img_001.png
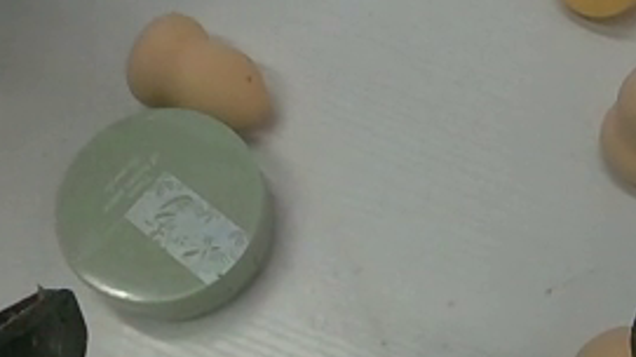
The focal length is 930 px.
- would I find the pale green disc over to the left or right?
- left
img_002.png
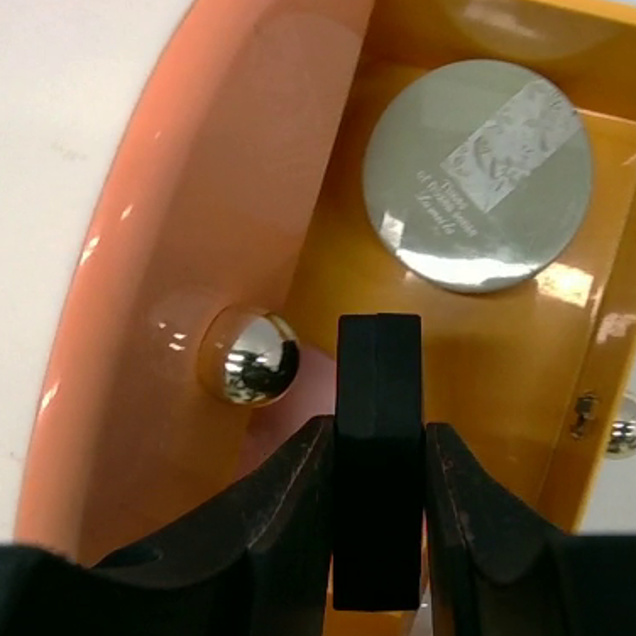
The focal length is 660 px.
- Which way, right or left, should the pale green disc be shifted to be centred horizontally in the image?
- left
